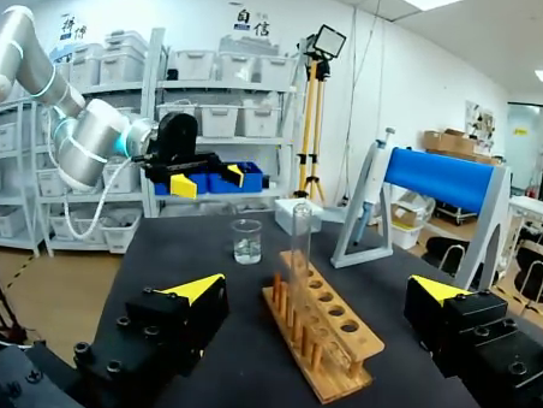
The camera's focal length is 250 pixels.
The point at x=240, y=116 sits 6.0 feet from the camera.
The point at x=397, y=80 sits 8.7 feet from the camera.
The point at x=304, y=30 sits 7.2 feet from the camera.
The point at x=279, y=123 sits 7.6 feet from the camera.
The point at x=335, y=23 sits 7.4 feet from the camera.
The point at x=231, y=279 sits 1.6 feet from the camera.
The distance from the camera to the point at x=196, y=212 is 7.3 feet.
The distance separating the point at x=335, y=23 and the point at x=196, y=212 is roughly 8.1 feet.
